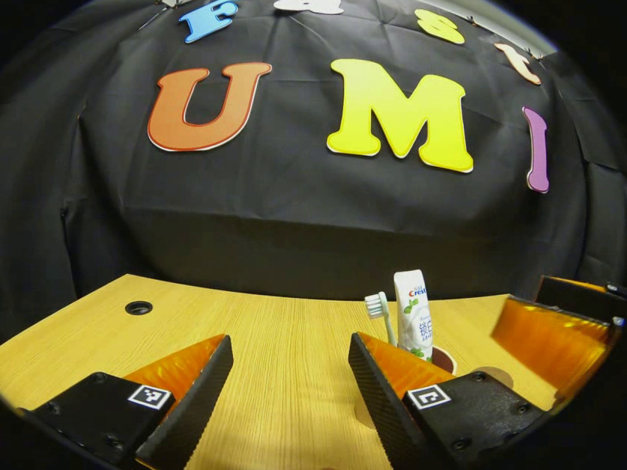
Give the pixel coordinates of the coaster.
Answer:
[498,376]

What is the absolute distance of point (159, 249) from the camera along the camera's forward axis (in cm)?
42.1

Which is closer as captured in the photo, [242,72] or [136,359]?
[136,359]

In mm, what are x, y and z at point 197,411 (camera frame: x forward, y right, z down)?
(66, -48, 85)

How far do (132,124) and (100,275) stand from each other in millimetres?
428

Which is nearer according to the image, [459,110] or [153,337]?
[153,337]

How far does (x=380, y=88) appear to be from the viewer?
410mm

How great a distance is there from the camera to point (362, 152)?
43.2cm

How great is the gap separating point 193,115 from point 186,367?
0.508 m

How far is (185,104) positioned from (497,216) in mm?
762

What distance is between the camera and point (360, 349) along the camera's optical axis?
0.407 feet

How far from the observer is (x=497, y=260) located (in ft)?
1.596

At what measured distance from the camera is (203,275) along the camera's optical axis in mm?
439

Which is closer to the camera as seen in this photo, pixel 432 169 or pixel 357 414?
pixel 357 414

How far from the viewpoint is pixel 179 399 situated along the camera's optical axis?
6.3 centimetres

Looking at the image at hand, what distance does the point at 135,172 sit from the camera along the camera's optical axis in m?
0.387

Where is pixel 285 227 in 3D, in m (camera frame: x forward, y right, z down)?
(0.430, -0.050, -0.015)

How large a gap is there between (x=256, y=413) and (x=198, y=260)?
1.159 feet
